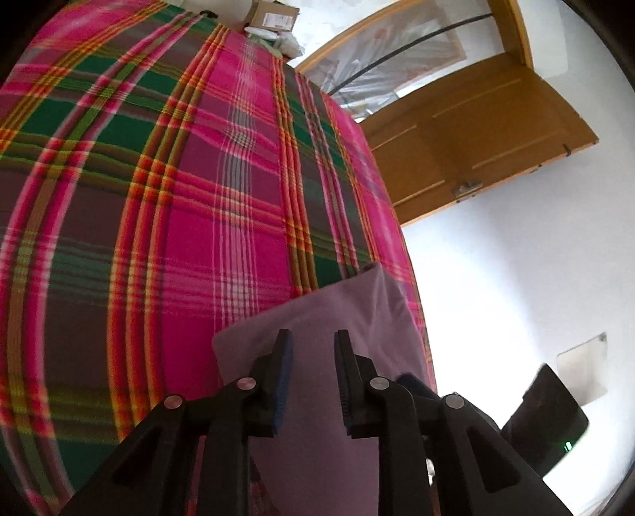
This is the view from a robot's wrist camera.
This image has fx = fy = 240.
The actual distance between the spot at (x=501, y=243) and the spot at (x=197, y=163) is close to 149 cm.
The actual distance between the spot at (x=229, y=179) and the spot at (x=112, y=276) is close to 12 cm.
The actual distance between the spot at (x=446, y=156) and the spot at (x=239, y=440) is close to 152 cm.
